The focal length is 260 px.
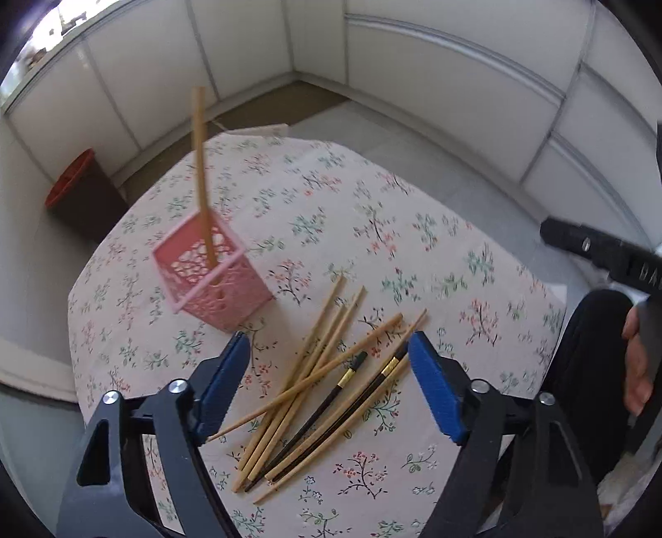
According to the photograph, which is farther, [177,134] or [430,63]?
[177,134]

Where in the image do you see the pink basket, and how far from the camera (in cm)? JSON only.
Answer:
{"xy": [209, 275], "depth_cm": 18.5}

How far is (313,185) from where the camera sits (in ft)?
1.179

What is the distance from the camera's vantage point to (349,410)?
0.737 ft

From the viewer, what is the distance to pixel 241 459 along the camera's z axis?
19.8cm

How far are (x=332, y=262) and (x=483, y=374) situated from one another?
0.730ft

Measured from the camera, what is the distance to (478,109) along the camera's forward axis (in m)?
0.506

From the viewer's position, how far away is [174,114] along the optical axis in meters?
0.778

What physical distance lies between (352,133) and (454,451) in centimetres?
93.9

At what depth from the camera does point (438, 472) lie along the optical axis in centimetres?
18.7

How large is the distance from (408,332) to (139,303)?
0.357 m

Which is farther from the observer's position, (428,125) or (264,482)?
(428,125)

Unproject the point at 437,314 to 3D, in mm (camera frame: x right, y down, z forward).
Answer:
(120, 49, 268)

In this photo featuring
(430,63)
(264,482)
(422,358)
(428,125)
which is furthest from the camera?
(428,125)

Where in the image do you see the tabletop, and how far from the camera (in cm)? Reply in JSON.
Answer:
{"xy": [413, 231], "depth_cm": 31.7}

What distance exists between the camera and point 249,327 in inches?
10.62

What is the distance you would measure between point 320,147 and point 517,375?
449mm

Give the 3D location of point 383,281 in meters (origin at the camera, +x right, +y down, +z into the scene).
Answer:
(0.060, 0.012, 0.288)

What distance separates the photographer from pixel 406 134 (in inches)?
32.35
